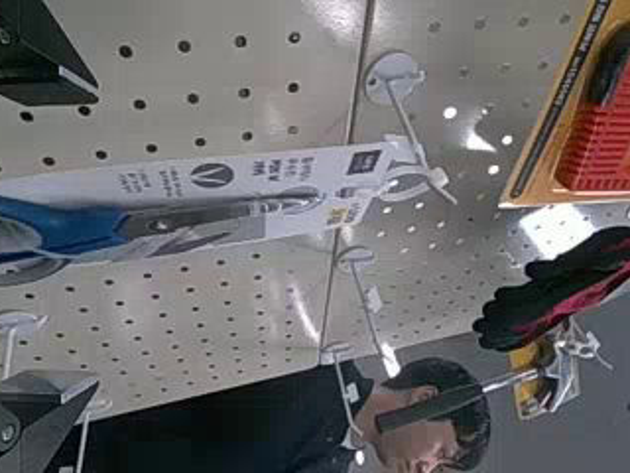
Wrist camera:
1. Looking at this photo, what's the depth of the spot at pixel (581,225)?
45.9 centimeters.
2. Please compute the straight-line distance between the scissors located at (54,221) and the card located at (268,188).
8.5 centimeters.
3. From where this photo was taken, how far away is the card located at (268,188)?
18.0 centimeters.
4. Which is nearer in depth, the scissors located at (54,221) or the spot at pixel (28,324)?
The scissors located at (54,221).
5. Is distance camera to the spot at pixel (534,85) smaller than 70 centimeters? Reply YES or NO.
YES.
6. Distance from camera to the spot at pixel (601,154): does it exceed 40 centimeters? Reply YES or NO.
NO.
